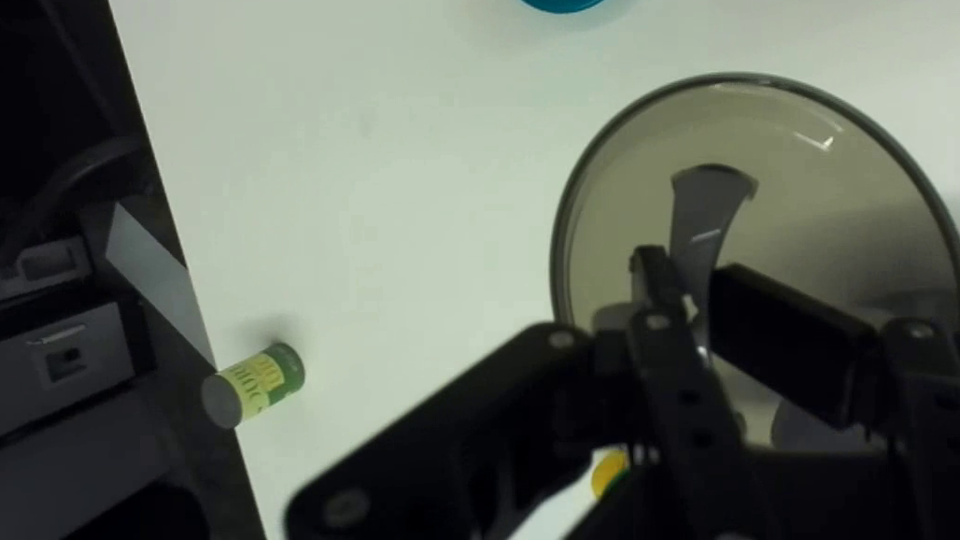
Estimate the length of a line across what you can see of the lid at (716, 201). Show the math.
True size ≈ 9.3 cm
Edge pixels: (561, 201), (941, 202)
Size in pixels = √((941 − 561)² + (202 − 201)²) = 380 px
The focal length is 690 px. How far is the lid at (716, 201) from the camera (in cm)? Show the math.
Depth = focal length × true size / size in pixels = 690 × 9.3 / 380 = 16.9 cm
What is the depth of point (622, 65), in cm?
37.9
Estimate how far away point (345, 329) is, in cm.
53.7
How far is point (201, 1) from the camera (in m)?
0.526
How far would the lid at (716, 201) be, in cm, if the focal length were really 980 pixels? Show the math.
Depth = focal length × true size / size in pixels = 980 × 9.3 / 380 = 24.0 cm
